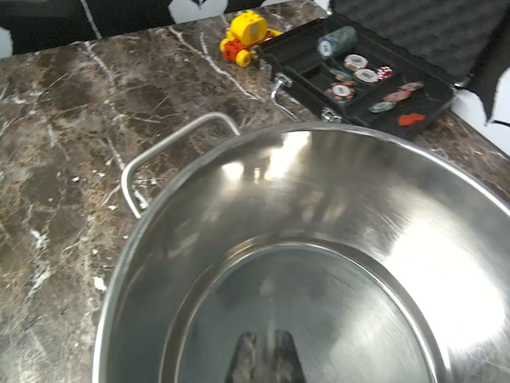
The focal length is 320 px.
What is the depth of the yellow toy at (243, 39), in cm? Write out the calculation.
Real size ≈ 9.6 cm
Endpoints: (224, 58), (264, 19)
Size in pixels = √((264 − 224)² + (58 − 19)²) = 56 px
Distance from the camera = focal length × real size ÷ size in pixels = 320 × 9.6 ÷ 56 = 54.9 cm
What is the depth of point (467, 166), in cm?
46.7
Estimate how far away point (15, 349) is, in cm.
29.4
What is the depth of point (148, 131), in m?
0.475
